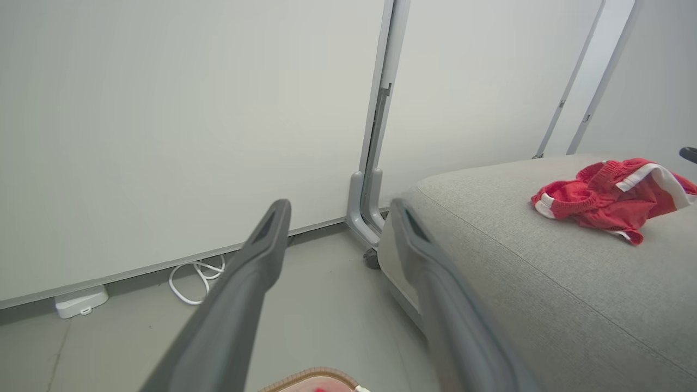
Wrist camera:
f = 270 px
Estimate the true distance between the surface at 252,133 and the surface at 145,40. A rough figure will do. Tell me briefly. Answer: Looks like 10 in.
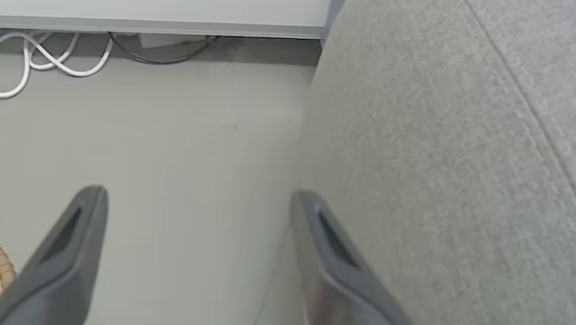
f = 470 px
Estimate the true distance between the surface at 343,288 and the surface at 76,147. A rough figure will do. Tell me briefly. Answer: Looks like 22 in.
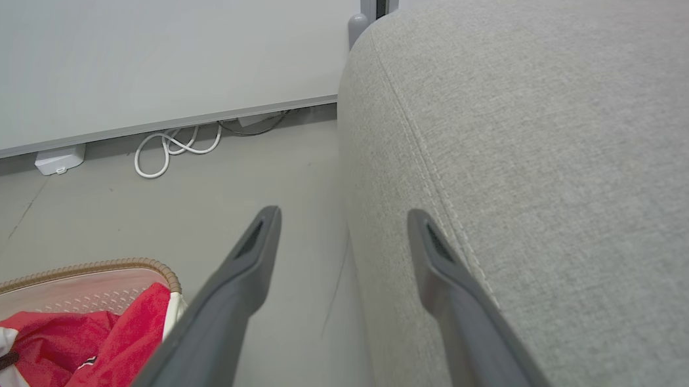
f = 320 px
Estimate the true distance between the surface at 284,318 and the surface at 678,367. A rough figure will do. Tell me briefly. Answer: Looks like 17 in.
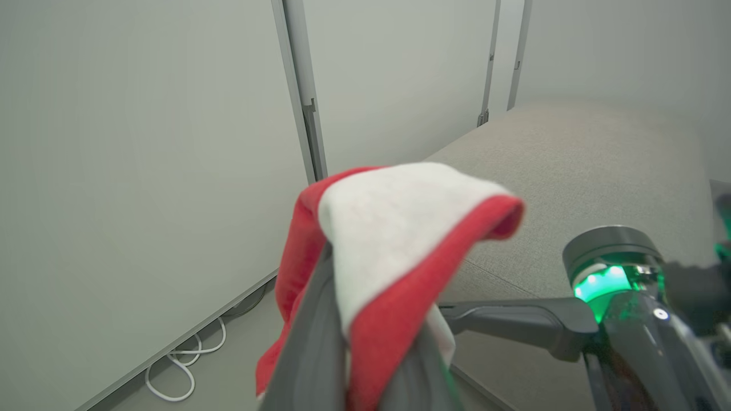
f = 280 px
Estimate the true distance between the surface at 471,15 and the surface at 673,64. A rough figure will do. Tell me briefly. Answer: Looks like 28 in.
